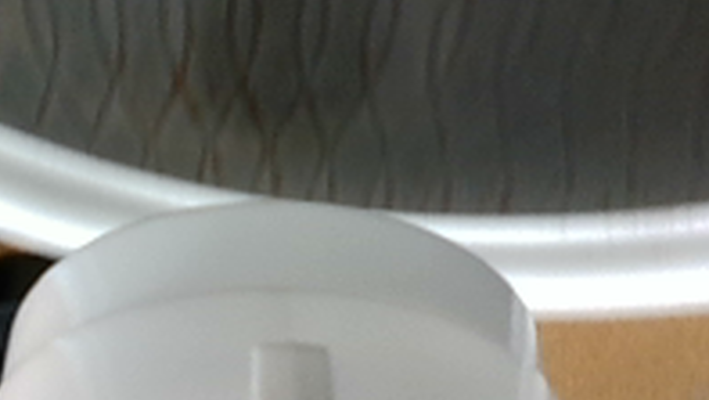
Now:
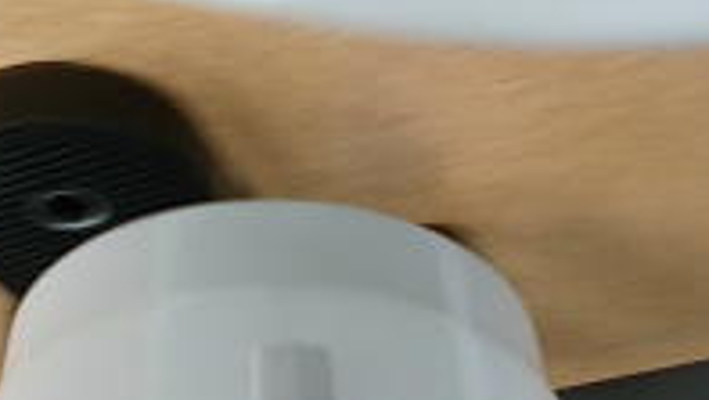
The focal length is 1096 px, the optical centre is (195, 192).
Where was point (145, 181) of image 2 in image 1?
out of view
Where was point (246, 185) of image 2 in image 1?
out of view
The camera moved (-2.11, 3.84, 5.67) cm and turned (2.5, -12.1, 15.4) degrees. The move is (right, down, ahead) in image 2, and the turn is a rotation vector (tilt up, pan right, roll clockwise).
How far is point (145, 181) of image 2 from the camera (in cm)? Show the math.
Same point in image 1: out of view, so can't triangulate
Depth ≈ 43.2 cm
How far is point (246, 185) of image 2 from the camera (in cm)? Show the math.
Same point in image 1: out of view, so can't triangulate
Depth ≈ 48.7 cm
